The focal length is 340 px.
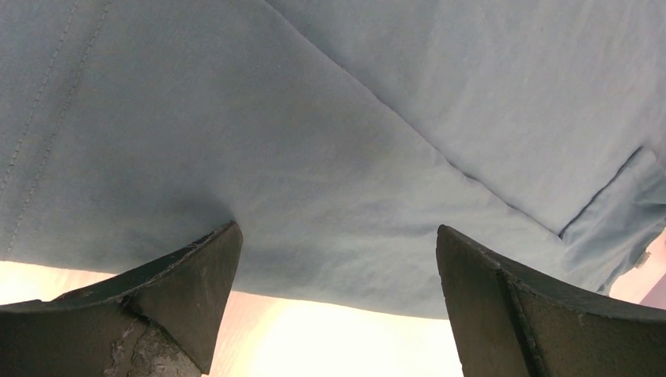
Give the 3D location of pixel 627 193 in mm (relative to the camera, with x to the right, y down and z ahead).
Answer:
(312, 5, 350)

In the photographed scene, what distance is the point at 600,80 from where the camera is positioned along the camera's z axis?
23.6 cm

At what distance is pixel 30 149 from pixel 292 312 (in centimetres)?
14.4

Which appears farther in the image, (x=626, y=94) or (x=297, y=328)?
(x=626, y=94)

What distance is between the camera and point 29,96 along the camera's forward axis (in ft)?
0.340

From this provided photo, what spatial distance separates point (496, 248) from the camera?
0.276 m

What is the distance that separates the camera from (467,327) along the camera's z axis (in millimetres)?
110

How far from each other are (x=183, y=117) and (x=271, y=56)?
0.040m

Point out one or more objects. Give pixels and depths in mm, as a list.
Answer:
- shirt (315, 141): 155 mm

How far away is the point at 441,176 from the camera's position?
0.204 m

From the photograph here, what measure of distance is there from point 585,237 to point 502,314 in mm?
347

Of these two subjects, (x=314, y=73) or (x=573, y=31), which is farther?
(x=573, y=31)

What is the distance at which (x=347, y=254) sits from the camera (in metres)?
0.198

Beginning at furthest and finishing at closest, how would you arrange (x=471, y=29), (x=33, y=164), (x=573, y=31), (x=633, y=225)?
(x=633, y=225)
(x=573, y=31)
(x=471, y=29)
(x=33, y=164)

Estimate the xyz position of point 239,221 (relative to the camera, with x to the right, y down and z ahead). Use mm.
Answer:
(-43, 15, 156)

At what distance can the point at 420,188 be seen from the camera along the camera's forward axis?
0.660ft

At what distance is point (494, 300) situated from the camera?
0.092 metres

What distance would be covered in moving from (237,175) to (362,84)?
6.7 centimetres
